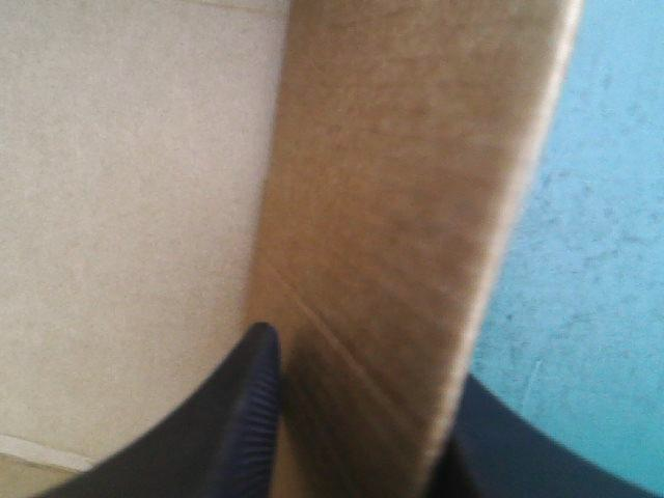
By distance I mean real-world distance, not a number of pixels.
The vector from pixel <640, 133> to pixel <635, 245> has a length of 3.7 cm.
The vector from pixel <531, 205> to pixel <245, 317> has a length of 10.4 cm.
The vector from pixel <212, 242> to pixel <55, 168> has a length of 6.0 cm.
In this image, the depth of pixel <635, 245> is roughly 17.1 cm.
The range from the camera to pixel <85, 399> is 18.5 cm.
